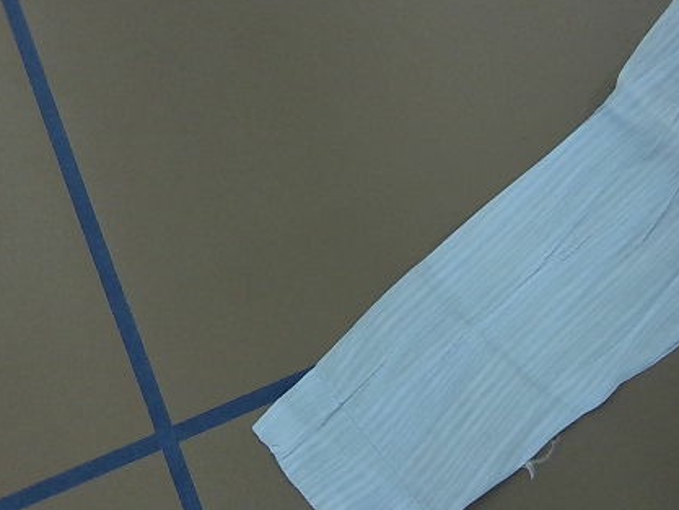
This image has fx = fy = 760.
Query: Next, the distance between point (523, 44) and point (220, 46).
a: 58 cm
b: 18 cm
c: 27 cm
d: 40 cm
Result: b
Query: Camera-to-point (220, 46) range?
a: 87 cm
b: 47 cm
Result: b
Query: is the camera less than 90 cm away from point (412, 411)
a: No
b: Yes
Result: b
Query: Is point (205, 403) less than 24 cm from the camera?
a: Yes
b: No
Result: b
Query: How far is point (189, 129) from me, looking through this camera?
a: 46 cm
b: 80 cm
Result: a
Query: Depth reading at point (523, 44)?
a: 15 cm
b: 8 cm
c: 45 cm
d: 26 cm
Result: c
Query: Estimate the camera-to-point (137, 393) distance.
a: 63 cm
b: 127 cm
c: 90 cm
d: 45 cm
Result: d
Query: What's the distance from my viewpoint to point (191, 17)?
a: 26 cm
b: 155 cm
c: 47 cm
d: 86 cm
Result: c
